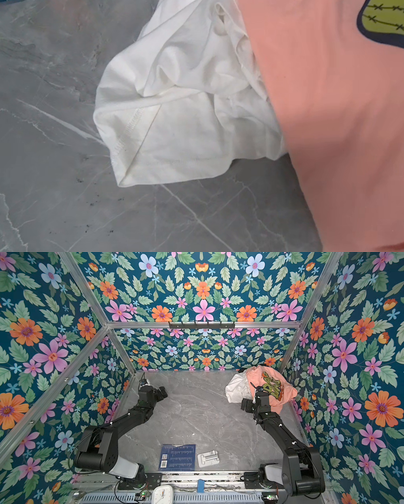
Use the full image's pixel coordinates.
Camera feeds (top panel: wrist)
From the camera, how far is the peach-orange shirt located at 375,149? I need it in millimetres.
176 millimetres

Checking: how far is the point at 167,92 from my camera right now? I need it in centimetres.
25.3 centimetres

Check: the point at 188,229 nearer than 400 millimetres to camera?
yes

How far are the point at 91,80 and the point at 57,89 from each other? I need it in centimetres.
4.5 centimetres

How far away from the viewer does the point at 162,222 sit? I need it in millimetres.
235 millimetres

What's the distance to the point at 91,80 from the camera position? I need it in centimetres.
32.6 centimetres

